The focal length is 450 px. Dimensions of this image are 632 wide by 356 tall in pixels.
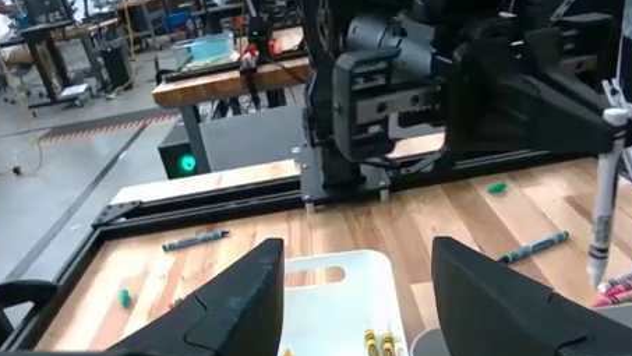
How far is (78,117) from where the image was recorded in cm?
500.2

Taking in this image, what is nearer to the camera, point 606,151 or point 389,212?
point 606,151

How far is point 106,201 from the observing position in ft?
9.672

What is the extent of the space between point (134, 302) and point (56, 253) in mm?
2270

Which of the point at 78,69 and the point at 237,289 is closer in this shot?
the point at 237,289

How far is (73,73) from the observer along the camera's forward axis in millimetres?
5573

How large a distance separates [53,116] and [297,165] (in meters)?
5.286

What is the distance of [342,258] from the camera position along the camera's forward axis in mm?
408

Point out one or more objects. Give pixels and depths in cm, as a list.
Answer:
- grey crayon [603, 194]: 20.3 cm

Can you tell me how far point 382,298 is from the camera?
402mm

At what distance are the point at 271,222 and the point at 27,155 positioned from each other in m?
4.319

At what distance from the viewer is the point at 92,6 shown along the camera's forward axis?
507.8cm

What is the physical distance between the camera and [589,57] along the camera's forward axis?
281mm

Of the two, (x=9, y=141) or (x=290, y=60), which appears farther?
(x=9, y=141)

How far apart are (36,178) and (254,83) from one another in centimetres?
280.5

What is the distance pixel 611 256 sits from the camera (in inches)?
18.01

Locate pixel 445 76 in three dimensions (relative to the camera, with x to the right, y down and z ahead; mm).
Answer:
(67, -53, 234)

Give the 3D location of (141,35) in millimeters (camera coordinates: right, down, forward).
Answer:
(-2068, -1685, 5371)
